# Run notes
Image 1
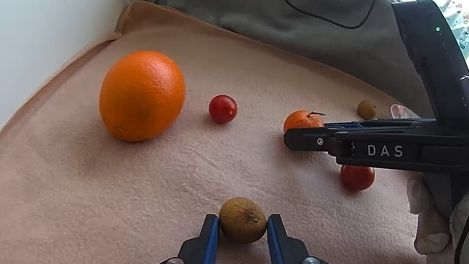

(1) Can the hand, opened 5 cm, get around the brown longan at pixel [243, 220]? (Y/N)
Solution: Y.
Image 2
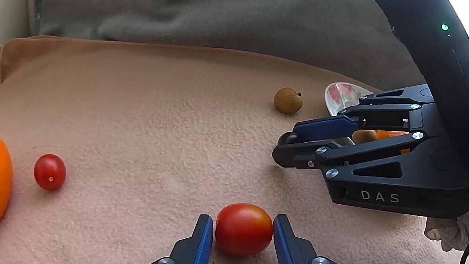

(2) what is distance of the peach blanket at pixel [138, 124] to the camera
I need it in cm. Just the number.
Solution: 16.9
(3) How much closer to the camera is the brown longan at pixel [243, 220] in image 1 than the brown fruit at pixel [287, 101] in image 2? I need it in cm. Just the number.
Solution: 10.7
